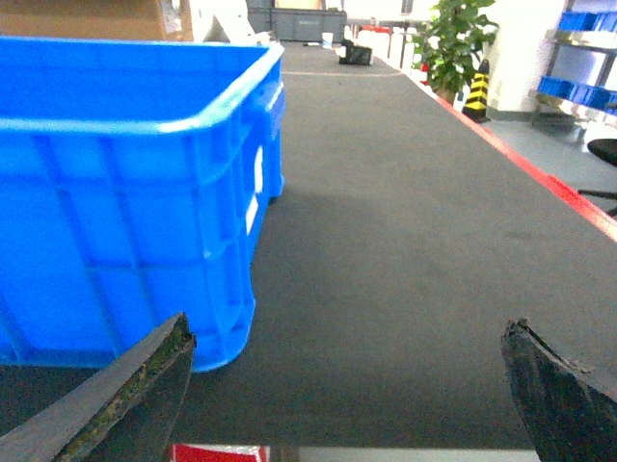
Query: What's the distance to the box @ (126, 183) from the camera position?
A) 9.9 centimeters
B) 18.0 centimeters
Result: B
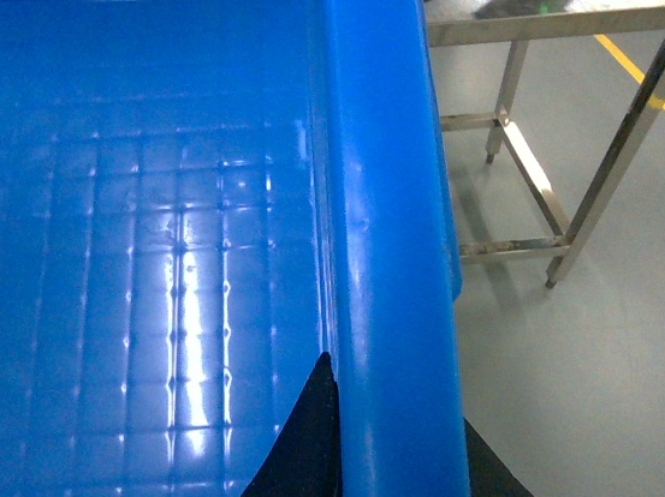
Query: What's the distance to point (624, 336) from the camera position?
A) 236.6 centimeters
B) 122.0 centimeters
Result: B
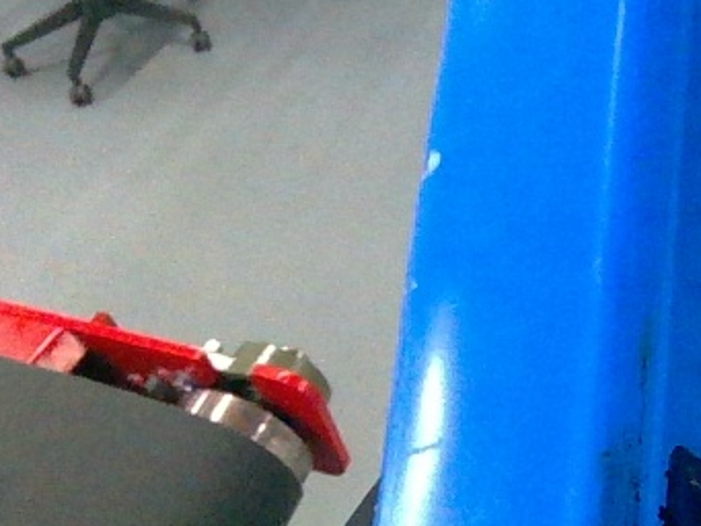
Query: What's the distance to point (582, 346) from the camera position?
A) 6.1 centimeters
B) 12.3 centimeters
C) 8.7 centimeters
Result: A
